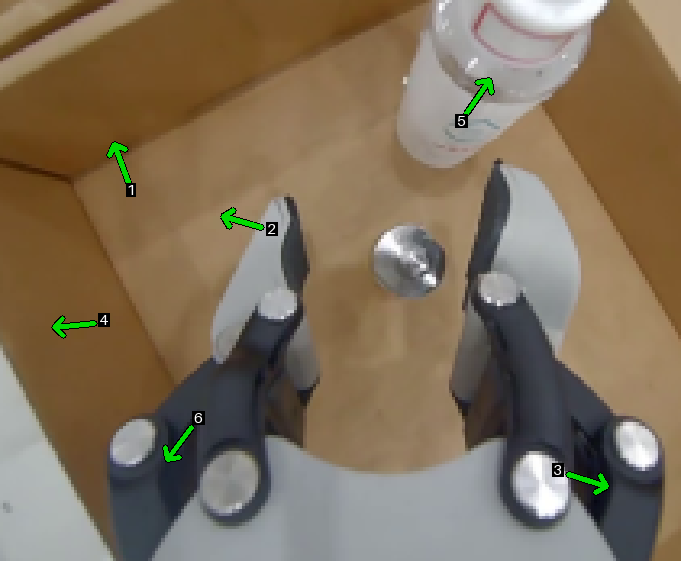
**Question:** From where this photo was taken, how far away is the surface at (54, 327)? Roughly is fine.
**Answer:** ~6 inches.

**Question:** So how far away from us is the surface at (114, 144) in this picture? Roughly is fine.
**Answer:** ~7 inches.

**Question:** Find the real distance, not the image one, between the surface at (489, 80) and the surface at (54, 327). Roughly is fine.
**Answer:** ~6 inches.

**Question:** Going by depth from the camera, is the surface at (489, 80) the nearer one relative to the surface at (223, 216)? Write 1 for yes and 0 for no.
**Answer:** 1

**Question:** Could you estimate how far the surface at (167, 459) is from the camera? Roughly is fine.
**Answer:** ~3 inches.

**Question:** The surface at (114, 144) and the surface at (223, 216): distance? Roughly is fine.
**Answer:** ~2 inches.

